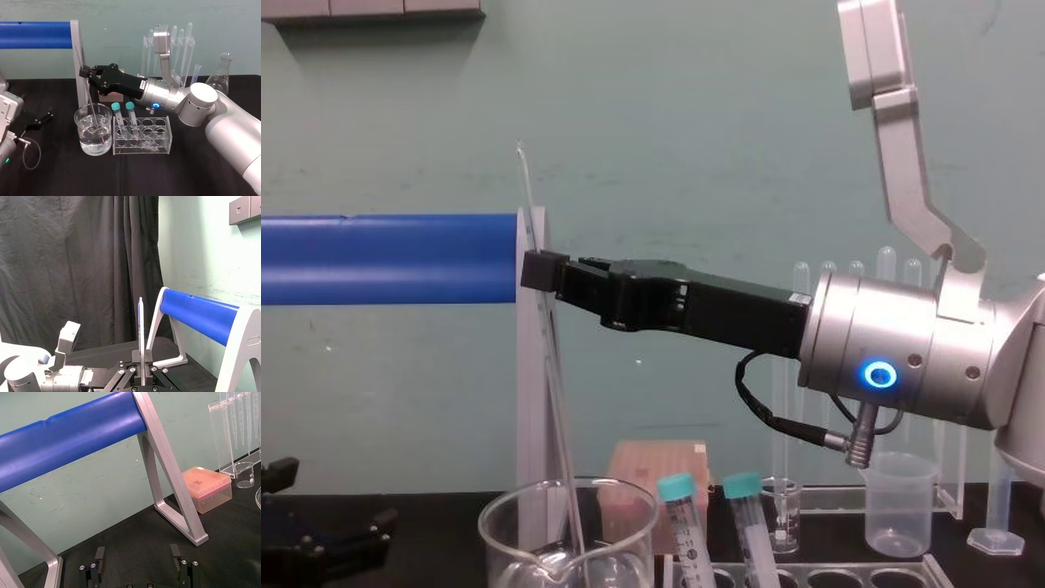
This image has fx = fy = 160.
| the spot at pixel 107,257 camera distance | 1.104 m. |
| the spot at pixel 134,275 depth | 0.866 m. |
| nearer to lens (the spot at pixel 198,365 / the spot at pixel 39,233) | The spot at pixel 198,365. |
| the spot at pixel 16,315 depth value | 1.273 m. |
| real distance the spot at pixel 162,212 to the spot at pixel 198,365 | 1.098 m. |
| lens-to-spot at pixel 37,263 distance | 1.193 m. |
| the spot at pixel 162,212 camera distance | 1.209 m. |
